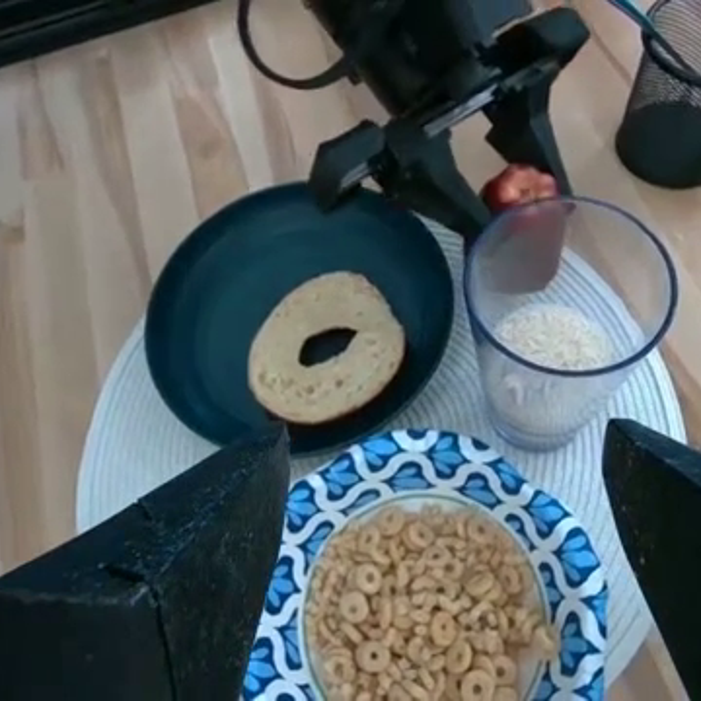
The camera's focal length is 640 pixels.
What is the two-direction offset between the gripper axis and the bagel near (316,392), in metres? left 0.067 metres; down 0.099 metres
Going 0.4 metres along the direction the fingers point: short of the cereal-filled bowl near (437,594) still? no
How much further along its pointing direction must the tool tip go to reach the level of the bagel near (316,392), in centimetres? approximately 25.1 centimetres
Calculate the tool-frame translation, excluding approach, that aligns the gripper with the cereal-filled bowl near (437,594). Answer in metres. right 0.003 metres; down 0.180 metres
